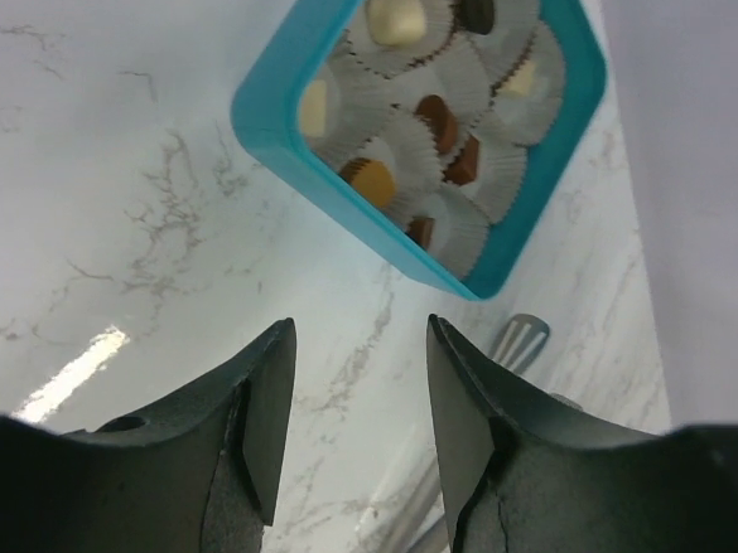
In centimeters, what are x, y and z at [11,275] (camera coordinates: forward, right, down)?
(19.9, -14.6, -0.1)

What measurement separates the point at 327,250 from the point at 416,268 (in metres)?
0.054

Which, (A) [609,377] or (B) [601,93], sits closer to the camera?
(B) [601,93]

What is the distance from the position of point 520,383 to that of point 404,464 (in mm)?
321

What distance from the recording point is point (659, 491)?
0.038 m

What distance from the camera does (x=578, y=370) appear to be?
0.540 metres

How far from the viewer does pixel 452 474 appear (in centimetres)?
10.8

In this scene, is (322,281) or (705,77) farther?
(705,77)

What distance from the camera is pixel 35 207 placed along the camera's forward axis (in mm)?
198

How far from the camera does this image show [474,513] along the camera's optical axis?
0.086m

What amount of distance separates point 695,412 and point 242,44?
835 mm

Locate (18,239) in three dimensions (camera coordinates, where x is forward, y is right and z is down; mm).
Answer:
(197, -143, -15)

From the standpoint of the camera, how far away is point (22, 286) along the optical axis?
20.2 centimetres

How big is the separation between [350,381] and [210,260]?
5.20 inches

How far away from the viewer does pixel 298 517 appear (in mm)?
334

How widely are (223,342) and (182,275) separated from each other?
0.148ft

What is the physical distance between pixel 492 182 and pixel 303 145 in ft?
0.584

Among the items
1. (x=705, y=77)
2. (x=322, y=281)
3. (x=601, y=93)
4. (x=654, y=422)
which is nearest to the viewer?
(x=322, y=281)

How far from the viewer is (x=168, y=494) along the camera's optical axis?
5.5 centimetres

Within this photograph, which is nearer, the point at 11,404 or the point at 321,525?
the point at 11,404

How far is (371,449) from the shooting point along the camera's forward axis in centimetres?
36.2

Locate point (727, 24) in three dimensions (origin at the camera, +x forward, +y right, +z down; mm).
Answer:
(370, 270, -190)

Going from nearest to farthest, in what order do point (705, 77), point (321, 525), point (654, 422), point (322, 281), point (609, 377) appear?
point (322, 281)
point (321, 525)
point (705, 77)
point (609, 377)
point (654, 422)
